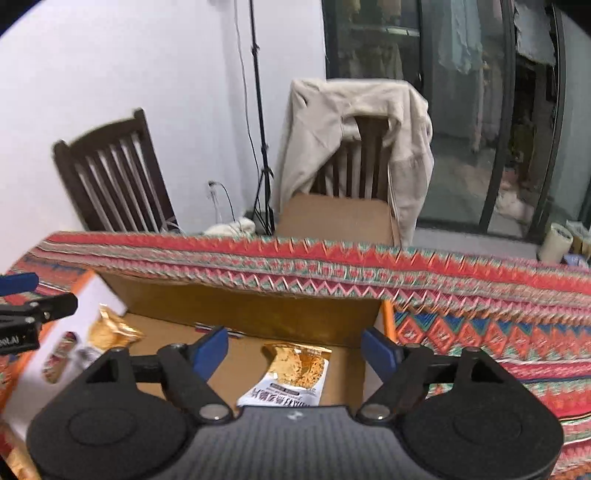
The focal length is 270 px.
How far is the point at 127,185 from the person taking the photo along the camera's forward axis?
0.776m

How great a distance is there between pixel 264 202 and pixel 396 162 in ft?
3.104

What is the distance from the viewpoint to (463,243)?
157.6cm

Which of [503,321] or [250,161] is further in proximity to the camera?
[250,161]

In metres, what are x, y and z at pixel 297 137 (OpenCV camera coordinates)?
(0.004, -0.449, 0.882)

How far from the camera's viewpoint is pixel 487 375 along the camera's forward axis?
0.069m

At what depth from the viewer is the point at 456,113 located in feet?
5.195

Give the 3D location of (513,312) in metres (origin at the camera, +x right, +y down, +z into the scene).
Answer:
(0.267, 0.056, 0.256)

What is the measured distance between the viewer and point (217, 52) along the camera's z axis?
1.161 m

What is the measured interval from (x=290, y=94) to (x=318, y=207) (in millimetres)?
427

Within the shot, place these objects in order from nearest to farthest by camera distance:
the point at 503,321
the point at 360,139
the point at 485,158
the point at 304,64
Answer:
the point at 503,321
the point at 360,139
the point at 304,64
the point at 485,158

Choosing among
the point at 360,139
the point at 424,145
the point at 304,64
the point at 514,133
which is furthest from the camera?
the point at 514,133

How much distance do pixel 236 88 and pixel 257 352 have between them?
1.628 meters

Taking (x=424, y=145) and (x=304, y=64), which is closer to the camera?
(x=424, y=145)

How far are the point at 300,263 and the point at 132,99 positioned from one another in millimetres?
930

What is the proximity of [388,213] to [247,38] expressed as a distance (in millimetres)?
1288

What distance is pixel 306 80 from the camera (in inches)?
31.29

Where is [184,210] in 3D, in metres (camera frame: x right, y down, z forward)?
(-0.526, -0.266, 1.204)

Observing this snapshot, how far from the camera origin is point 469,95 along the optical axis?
1.463 m

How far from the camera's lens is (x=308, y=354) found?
0.232 metres

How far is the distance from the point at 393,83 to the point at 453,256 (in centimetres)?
71.6

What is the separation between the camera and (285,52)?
1164mm
